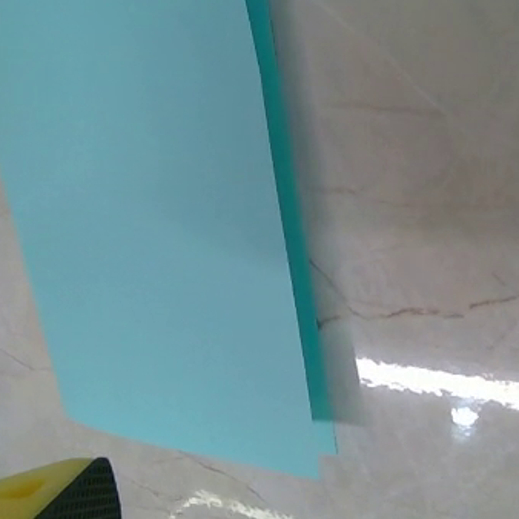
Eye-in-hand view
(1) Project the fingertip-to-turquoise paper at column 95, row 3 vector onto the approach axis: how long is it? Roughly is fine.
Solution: 8 cm
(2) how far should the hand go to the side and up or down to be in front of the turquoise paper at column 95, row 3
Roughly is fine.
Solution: 5 cm left and 6 cm up
